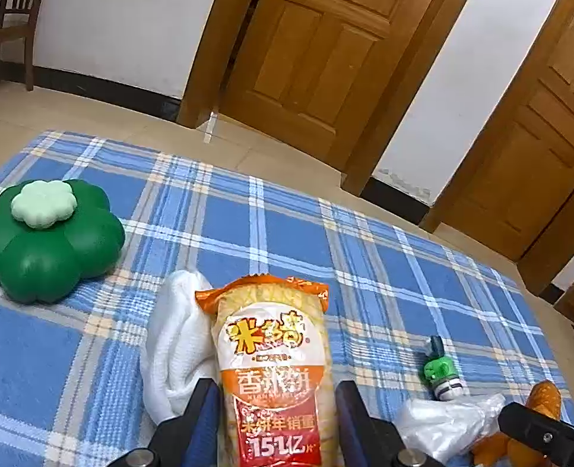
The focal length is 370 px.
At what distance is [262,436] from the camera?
0.308 ft

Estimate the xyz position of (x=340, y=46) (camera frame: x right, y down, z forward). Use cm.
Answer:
(26.7, -95.8, 167.1)

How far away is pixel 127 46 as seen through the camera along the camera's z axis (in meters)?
1.551

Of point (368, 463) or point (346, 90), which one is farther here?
point (346, 90)

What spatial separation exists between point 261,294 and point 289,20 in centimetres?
192.5

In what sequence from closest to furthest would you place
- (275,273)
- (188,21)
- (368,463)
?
1. (368,463)
2. (275,273)
3. (188,21)

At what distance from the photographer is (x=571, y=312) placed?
1893mm

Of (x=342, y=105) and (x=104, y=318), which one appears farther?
(x=342, y=105)

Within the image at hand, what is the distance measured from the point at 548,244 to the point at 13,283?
2.485 metres

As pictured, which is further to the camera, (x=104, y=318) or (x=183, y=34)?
(x=183, y=34)

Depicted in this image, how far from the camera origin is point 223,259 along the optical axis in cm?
23.7

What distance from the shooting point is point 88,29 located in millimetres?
1490

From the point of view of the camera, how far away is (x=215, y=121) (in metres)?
1.922

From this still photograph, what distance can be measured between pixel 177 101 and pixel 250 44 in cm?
50.8

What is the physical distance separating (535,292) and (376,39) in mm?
1724

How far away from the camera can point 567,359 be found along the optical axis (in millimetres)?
1493

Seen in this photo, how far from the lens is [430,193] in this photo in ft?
5.719

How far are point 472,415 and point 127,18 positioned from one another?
1970 millimetres

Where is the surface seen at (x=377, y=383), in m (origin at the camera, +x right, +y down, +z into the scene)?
(0.055, 0.088, 0.200)

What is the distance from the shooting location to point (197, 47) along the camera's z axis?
60.52 inches

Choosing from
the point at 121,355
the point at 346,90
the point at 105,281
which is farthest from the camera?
the point at 346,90

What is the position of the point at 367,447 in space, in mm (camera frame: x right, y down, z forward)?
(20, 50, 74)

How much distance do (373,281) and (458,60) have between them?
1.523m
